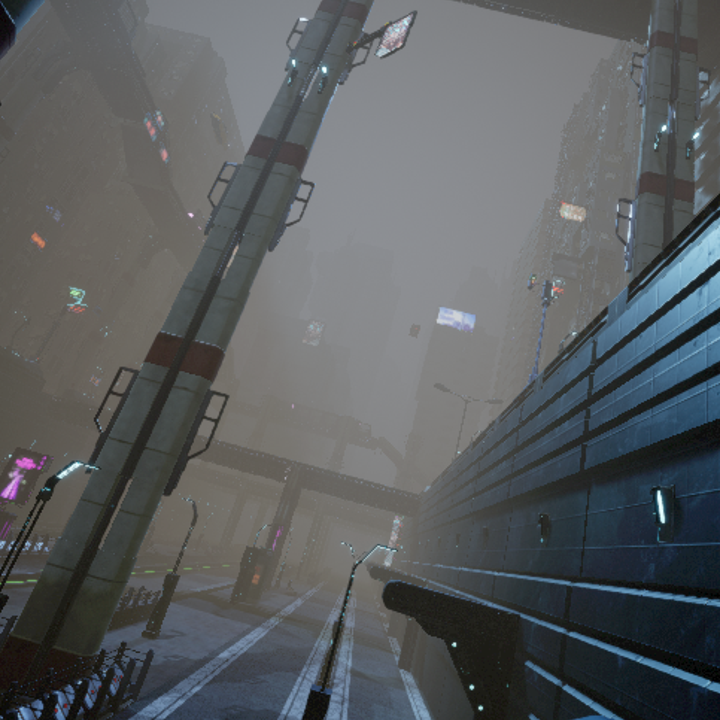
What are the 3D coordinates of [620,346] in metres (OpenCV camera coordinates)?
(6.01, -0.30, 10.59)

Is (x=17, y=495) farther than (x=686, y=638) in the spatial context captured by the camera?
Yes

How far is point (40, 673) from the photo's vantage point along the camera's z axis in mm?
12435

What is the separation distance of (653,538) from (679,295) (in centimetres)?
443

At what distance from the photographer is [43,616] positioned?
12950 millimetres

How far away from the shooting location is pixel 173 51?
83026 mm

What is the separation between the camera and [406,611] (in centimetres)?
1224

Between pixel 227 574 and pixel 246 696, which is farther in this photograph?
pixel 227 574

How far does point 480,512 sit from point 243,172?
16827 millimetres

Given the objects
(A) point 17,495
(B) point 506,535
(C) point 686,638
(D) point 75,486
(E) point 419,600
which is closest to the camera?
(C) point 686,638

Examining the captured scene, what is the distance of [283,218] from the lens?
18.2m

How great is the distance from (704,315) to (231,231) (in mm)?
14952

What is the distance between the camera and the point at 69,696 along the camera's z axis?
38.1ft

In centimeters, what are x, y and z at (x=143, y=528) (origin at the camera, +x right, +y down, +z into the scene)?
(-613, 484, 1400)

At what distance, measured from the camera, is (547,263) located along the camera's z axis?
70529mm

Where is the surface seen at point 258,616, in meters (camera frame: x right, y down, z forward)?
(-6.63, 17.07, 31.88)

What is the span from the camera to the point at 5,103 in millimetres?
43471

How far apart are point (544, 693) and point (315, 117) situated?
2050 cm

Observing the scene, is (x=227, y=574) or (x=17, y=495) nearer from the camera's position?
(x=17, y=495)

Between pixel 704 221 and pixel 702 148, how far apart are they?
32.2 meters

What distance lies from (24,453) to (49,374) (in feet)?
122

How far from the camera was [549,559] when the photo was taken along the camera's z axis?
1180 cm

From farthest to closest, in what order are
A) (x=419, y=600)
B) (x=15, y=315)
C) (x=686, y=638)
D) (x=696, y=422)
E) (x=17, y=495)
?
(x=15, y=315) > (x=17, y=495) > (x=419, y=600) > (x=696, y=422) > (x=686, y=638)
